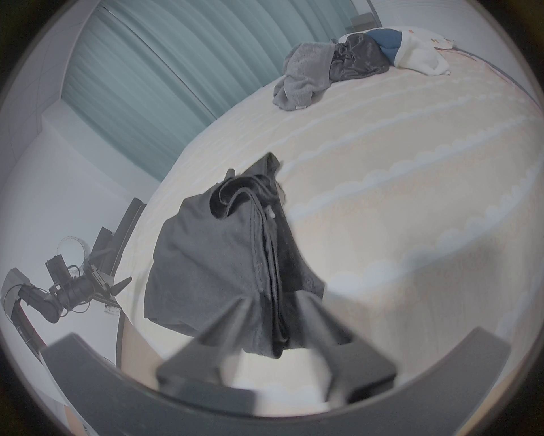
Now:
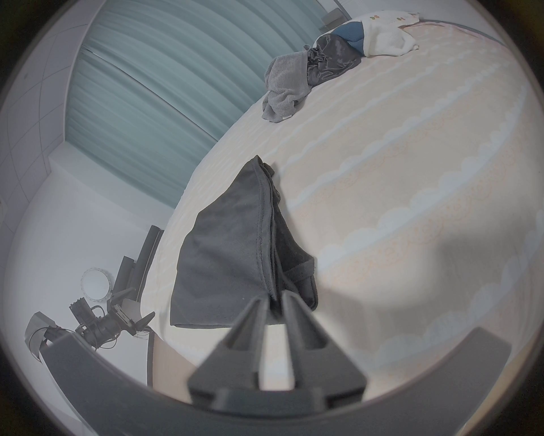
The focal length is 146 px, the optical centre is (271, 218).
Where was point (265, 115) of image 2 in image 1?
[277, 100]
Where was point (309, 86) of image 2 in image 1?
[330, 80]
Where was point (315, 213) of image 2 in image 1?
[330, 228]
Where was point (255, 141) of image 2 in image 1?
[260, 126]
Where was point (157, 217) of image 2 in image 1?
[142, 189]
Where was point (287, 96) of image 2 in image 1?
[306, 85]
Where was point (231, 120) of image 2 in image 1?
[234, 100]
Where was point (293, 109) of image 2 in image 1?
[309, 100]
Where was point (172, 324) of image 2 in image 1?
[145, 316]
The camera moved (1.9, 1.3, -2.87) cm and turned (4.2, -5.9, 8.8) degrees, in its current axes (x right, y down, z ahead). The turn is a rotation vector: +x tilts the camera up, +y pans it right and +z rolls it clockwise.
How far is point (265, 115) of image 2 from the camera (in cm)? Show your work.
Same point in image 1: (277, 100)
Lens distortion: too large to triangulate
Estimated depth ≈ 34.9 cm
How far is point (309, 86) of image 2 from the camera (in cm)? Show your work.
Same point in image 1: (330, 80)
Lens distortion: too large to triangulate
Estimated depth ≈ 31.3 cm
